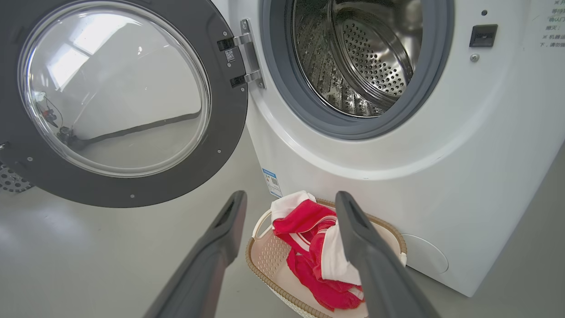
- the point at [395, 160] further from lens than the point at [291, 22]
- No.
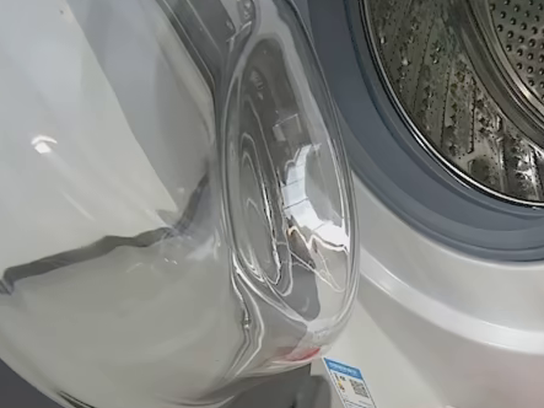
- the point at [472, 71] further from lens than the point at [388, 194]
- Yes.
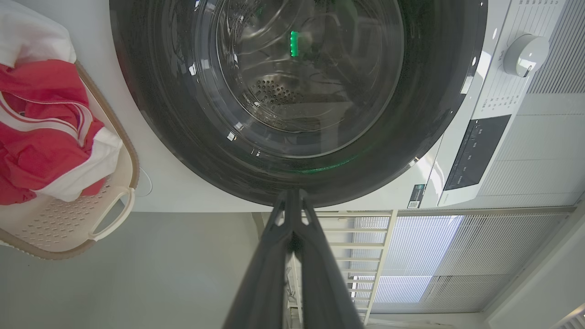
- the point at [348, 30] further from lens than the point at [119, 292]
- No.
